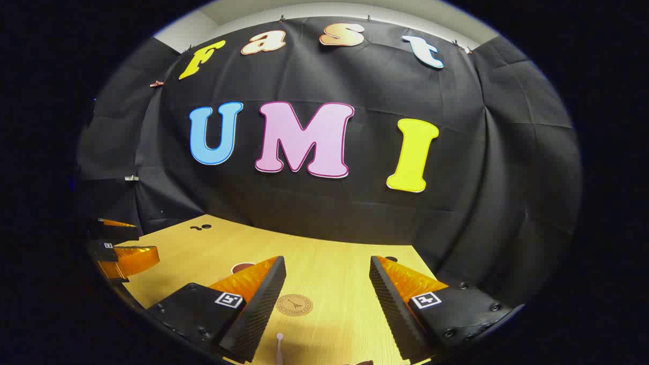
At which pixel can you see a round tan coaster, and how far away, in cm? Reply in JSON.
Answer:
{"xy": [295, 304], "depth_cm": 29.2}

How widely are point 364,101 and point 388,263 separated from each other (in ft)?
1.977

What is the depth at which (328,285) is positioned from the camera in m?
0.382

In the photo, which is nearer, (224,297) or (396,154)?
(224,297)

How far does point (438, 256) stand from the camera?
0.641 metres

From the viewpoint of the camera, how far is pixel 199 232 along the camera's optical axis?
1.899 feet

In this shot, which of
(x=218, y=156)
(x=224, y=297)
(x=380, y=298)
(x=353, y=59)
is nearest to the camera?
(x=224, y=297)

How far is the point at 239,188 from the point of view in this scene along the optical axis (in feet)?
2.255

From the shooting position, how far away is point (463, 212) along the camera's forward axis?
579mm

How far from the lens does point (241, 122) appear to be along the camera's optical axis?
60.3cm

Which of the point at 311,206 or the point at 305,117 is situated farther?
the point at 311,206

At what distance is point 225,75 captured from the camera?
1.777 feet

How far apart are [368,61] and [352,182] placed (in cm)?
56.0

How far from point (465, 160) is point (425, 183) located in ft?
0.755

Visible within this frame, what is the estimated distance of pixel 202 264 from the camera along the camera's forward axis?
387mm

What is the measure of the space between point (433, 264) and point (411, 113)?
80.8 cm

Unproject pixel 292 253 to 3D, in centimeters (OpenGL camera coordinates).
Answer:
(-11.3, -28.3, -55.4)

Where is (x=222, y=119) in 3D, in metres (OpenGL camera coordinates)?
(-0.440, 0.308, -0.603)

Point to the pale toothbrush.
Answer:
(279, 351)
